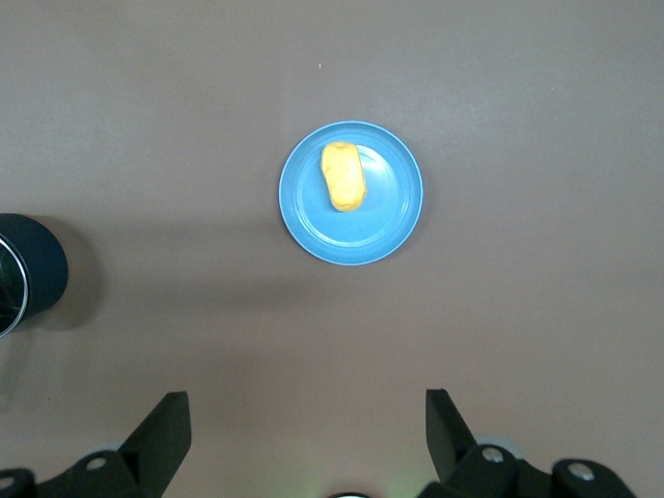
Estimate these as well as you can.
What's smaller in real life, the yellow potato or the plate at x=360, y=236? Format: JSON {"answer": "yellow potato"}
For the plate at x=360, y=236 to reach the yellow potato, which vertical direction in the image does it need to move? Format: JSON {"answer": "up"}
